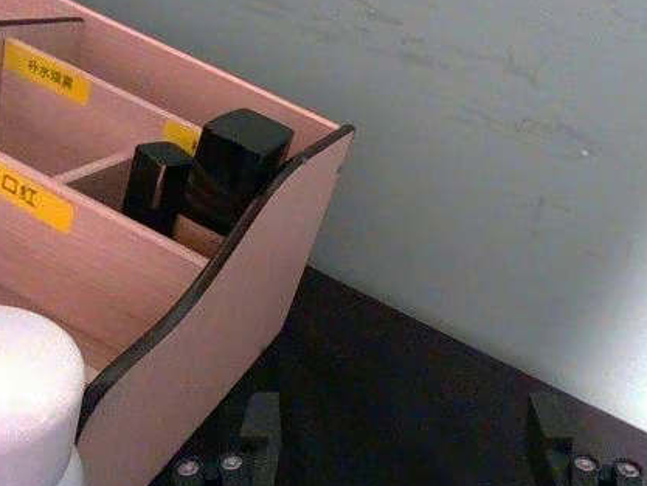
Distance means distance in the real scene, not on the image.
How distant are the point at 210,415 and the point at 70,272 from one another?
0.10 m

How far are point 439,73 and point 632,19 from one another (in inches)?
4.54

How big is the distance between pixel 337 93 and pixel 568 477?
317 millimetres

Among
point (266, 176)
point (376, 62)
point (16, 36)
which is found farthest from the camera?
point (376, 62)

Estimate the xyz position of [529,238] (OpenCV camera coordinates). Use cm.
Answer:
(13.8, -0.3, 39.8)

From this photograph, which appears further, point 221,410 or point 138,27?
point 138,27

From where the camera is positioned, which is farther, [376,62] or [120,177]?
[376,62]

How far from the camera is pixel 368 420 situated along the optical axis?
0.34 m

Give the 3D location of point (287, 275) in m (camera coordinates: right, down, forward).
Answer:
(-0.018, 0.017, 0.326)

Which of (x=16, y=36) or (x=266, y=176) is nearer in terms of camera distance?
(x=266, y=176)

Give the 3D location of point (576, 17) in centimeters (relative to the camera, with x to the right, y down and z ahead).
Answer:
(14.7, -13.1, 33.8)

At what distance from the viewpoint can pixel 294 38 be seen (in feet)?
1.33

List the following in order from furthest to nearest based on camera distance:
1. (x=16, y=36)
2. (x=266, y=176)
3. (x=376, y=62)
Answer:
(x=376, y=62), (x=16, y=36), (x=266, y=176)

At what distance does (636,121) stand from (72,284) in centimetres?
31.6

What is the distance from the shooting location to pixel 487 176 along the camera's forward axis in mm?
393

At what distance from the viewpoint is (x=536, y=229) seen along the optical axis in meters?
0.40

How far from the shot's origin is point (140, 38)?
335mm

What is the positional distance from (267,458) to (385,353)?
25.1 cm

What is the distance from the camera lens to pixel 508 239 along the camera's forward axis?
0.40 metres

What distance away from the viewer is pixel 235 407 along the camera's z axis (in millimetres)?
318

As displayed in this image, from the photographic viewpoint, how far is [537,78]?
1.177 feet

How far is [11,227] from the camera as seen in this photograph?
260 millimetres

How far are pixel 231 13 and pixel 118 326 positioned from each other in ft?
0.81
